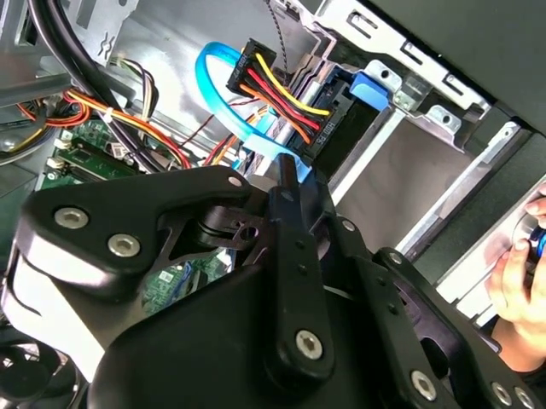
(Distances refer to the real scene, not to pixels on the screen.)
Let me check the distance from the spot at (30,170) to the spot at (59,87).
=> 0.119 m.
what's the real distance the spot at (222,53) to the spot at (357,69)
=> 0.073 m.
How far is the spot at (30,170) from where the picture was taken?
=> 0.320 m.
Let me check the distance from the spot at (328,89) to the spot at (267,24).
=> 0.150 m.
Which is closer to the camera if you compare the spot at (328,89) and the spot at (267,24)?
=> The spot at (328,89).
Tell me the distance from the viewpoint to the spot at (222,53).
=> 0.176 m.
